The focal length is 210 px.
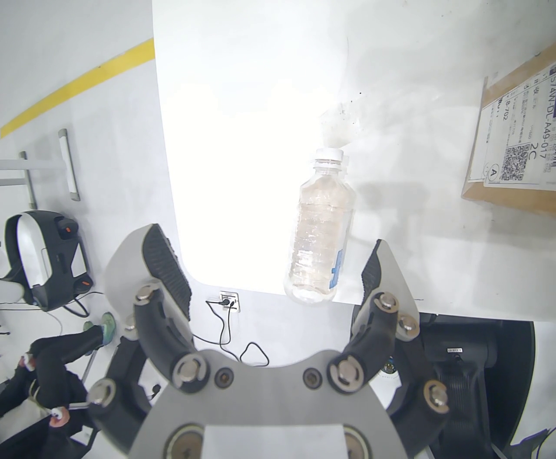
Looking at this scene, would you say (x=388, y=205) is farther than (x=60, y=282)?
No

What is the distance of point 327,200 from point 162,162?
1.105 meters

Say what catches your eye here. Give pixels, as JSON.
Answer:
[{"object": "clear water bottle", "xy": [320, 244]}]

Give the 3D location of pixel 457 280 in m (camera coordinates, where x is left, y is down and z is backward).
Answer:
(-0.225, 0.058, -0.239)

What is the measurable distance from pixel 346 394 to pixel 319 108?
27.4 centimetres

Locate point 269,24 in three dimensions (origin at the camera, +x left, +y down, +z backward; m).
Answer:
(0.002, -0.256, -0.241)

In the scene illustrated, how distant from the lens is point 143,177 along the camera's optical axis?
114.7 cm

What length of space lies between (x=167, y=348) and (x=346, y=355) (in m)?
0.058

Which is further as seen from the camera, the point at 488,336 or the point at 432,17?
the point at 488,336

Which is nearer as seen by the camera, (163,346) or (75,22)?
(163,346)

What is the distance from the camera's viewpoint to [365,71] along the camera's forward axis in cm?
22.1

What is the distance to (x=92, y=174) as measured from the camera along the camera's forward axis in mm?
1291

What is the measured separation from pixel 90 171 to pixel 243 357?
5.018 feet

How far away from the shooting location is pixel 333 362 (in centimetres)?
6.1

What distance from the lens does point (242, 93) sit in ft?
0.894

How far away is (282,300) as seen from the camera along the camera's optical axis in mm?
1042

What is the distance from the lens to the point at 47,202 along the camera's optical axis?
1.553m

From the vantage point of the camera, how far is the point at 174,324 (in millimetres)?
79
